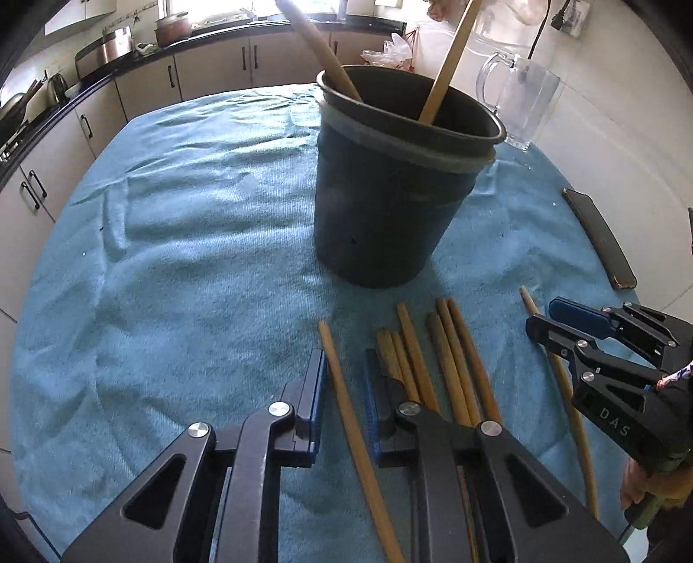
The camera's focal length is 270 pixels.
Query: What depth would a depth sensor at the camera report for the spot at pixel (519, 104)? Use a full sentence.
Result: Judging by eye, the spot at pixel (519, 104) is 10.2 inches from the camera.
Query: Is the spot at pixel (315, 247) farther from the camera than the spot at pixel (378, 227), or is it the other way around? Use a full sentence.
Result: Comparing how far the spot at pixel (315, 247) and the spot at pixel (378, 227) are from the camera, the farther is the spot at pixel (315, 247).
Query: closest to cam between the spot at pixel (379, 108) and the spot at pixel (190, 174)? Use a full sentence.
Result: The nearer to the camera, of the spot at pixel (379, 108) and the spot at pixel (190, 174), is the spot at pixel (379, 108).
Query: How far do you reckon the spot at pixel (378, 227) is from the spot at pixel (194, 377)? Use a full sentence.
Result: In the real scene, the spot at pixel (378, 227) and the spot at pixel (194, 377) are separated by 4.6 inches, point to point.
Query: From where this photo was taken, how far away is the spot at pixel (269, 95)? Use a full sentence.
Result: In this image, the depth of the spot at pixel (269, 95) is roughly 11.6 inches.
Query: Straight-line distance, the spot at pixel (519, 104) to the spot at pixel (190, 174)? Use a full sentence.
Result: The distance of the spot at pixel (519, 104) from the spot at pixel (190, 174) is about 17.3 inches.
